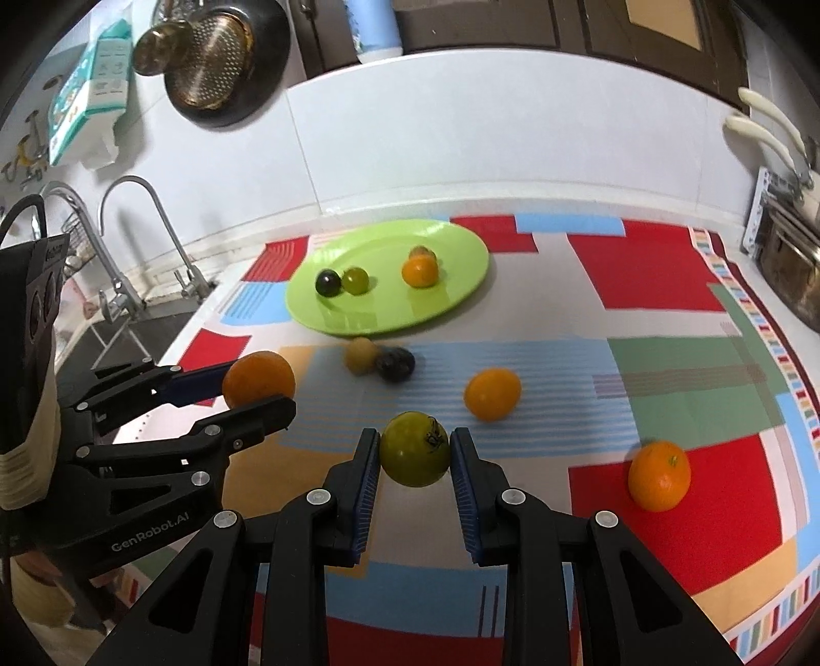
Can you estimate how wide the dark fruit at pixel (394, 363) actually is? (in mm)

28 millimetres

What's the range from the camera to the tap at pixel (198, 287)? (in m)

0.417 metres

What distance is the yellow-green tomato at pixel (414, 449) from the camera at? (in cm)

10.5 centimetres

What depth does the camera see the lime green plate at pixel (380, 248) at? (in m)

0.373 metres

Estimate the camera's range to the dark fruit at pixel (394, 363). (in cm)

21.7 centimetres

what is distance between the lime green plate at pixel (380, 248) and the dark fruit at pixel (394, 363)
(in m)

0.208 metres

